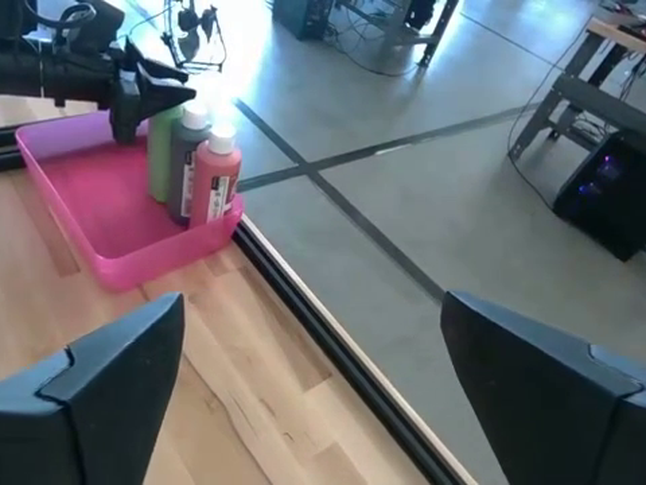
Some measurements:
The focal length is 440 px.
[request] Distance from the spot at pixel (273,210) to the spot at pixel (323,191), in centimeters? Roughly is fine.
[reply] 30 cm
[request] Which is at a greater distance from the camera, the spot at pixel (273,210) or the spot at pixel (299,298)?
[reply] the spot at pixel (273,210)
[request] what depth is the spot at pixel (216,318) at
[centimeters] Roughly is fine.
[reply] 48 cm
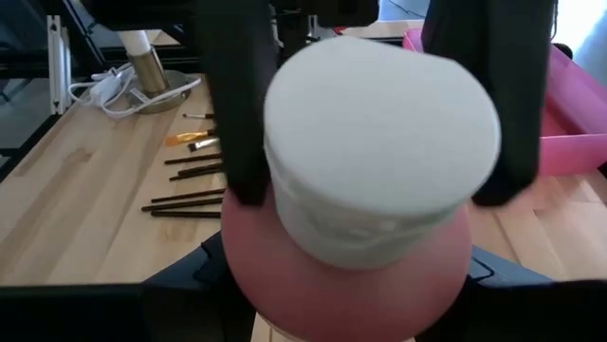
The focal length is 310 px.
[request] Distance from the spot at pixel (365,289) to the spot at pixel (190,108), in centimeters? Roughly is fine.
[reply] 47 cm
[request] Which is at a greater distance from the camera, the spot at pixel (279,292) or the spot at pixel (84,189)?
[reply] the spot at pixel (84,189)
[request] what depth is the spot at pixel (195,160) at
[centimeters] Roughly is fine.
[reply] 39 cm
